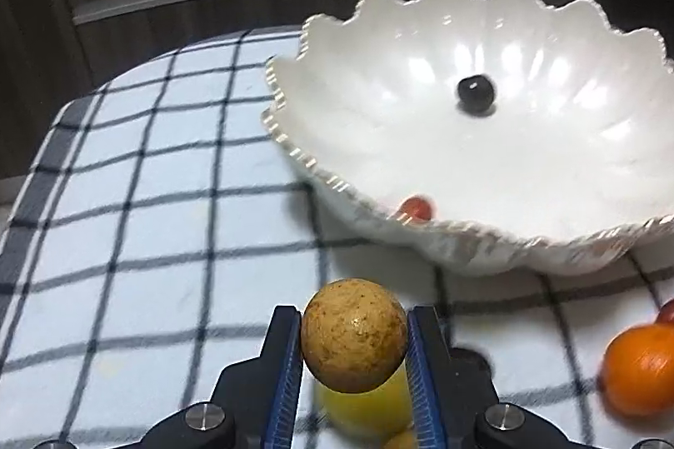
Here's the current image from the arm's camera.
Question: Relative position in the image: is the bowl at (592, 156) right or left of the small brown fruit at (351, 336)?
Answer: Right

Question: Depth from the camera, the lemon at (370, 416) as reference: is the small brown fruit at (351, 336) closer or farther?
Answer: Closer

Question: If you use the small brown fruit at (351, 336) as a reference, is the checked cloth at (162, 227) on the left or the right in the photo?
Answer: Left

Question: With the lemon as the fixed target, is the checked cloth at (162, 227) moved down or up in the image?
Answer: Down

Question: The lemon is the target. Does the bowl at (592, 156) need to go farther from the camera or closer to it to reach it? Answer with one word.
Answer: Closer

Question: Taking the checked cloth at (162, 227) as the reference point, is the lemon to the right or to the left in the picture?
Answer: Right

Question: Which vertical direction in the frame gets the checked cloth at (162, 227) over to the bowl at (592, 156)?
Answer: Up

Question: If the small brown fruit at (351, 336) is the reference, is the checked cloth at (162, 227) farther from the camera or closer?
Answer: Farther

